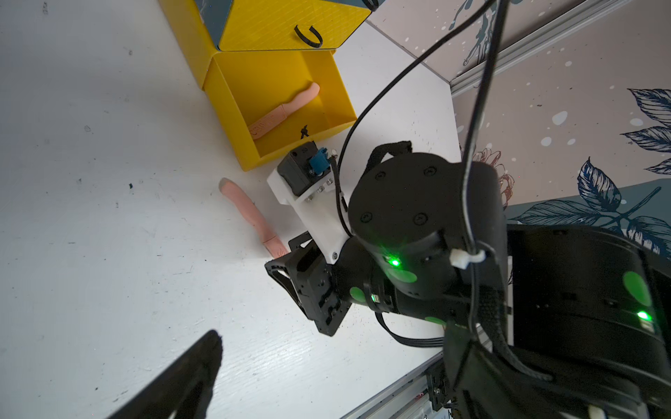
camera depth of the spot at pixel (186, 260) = 256 mm.
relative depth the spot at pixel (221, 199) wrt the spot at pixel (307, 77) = -108 mm.
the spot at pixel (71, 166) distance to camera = 214 mm.
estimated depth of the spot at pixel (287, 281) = 221 mm.
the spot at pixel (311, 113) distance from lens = 393 mm.
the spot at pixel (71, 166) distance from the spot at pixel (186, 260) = 126 mm.
